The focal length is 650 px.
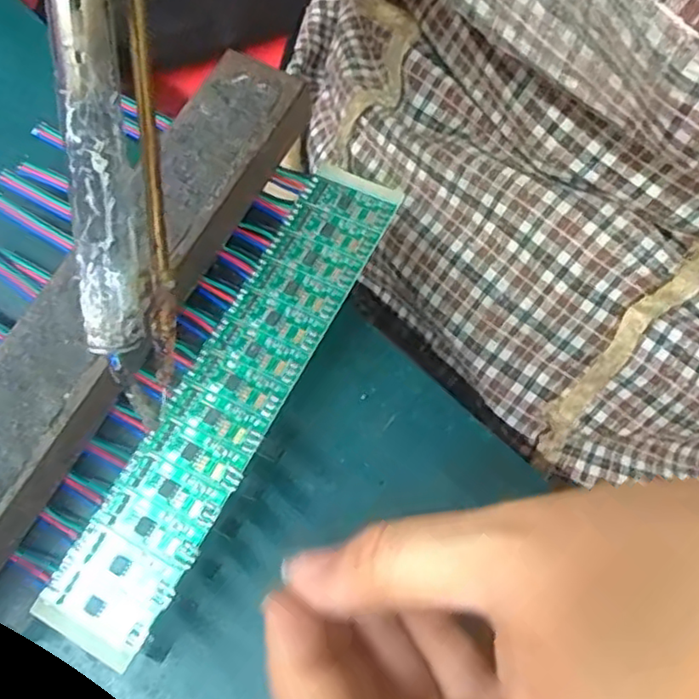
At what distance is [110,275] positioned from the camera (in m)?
0.15

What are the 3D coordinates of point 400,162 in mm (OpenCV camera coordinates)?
(21, -75, 264)

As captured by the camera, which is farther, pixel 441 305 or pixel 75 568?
pixel 441 305

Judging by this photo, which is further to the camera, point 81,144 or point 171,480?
point 171,480

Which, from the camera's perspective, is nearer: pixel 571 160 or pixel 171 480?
pixel 171 480

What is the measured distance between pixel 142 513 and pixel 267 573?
0.04 metres

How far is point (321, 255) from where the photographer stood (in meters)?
0.22

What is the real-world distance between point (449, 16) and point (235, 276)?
0.420ft

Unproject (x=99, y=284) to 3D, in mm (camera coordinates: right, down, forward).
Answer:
(-57, -15, 149)

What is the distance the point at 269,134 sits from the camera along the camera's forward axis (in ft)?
0.69

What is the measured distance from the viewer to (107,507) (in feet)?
0.62

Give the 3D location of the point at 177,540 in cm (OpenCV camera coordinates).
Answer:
(-4.8, 5.4, 18.4)

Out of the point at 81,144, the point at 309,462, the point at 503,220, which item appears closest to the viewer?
the point at 81,144

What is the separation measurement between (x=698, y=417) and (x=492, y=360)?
7.8cm

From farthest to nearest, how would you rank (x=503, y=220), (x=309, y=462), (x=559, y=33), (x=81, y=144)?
(x=503, y=220), (x=309, y=462), (x=559, y=33), (x=81, y=144)

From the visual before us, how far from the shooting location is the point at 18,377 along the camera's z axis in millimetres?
183

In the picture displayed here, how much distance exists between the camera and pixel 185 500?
0.618 feet

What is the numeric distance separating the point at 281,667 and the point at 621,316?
170 mm

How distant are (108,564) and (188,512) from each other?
25 mm

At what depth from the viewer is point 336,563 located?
157 millimetres

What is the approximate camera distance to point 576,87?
0.617ft

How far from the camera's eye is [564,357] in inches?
9.87

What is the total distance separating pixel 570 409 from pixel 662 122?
0.404ft
